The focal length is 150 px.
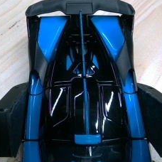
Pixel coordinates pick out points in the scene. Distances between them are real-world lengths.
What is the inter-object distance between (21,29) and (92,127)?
0.108 metres

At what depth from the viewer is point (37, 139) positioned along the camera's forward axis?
0.234ft

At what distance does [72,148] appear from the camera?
72mm

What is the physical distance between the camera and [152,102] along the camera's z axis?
0.077 m

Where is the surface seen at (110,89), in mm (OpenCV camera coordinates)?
(15, 5, 81)

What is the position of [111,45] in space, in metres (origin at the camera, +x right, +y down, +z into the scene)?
(0.016, -0.019, 0.087)

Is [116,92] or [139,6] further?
[139,6]

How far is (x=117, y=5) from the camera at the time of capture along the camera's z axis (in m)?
0.091

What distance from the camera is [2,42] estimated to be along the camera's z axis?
127 mm

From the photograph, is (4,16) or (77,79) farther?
(4,16)

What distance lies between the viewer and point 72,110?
0.246 ft

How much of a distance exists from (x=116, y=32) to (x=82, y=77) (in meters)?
0.032

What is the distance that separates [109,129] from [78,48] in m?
0.046

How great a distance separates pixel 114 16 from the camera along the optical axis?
92 mm

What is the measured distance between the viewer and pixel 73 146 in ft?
0.235

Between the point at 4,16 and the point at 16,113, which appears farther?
the point at 4,16
